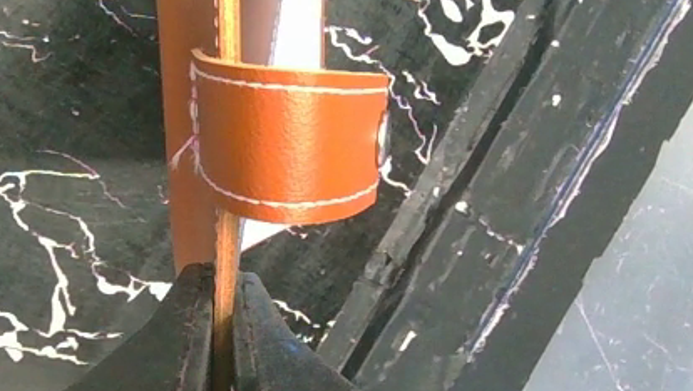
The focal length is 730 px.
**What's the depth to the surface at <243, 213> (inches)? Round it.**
About 4 in from the camera.

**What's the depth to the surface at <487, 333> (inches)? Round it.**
About 17 in from the camera.

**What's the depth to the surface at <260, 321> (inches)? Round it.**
About 4 in from the camera.

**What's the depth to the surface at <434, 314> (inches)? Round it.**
About 16 in from the camera.

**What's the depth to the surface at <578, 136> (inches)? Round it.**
About 17 in from the camera.

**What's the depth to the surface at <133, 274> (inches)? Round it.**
About 12 in from the camera.

